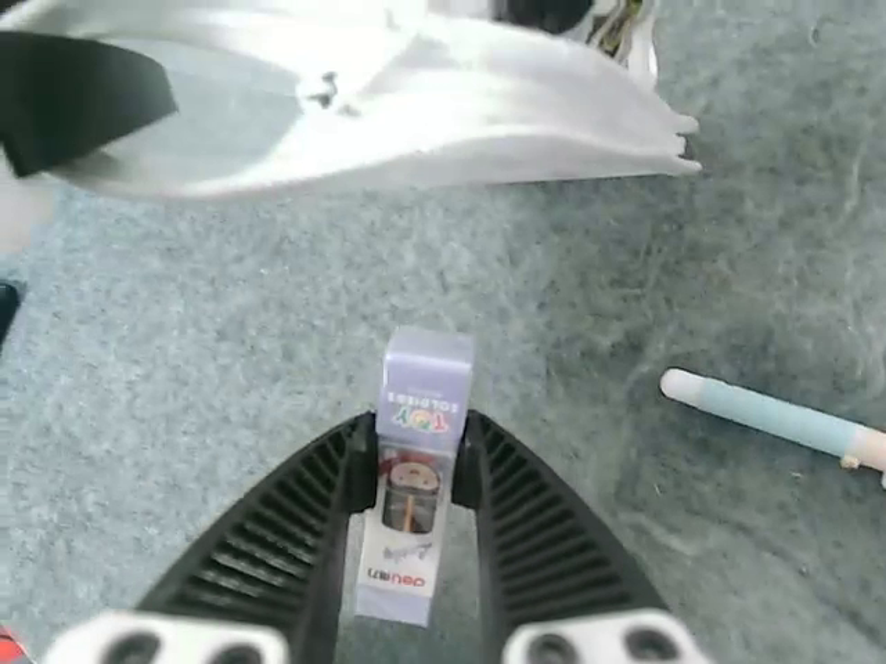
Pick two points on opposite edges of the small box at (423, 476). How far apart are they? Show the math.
Real size: about 1.5 cm
Opposite edges: (380, 470), (451, 480)
Size in the image = sqrt((451 - 380)^2 + (480 - 470)^2) = 72 px
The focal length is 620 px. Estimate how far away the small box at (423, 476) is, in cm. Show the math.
Depth = focal length * real size / size in the image = 620 * 1.5 / 72 = 12.9 cm
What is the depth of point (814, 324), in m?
0.224
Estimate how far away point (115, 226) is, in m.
0.434
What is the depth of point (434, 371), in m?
0.120
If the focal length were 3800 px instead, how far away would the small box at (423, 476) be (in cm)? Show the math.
Depth = focal length * real size / size in the image = 3800 * 1.5 / 72 = 79.2 cm
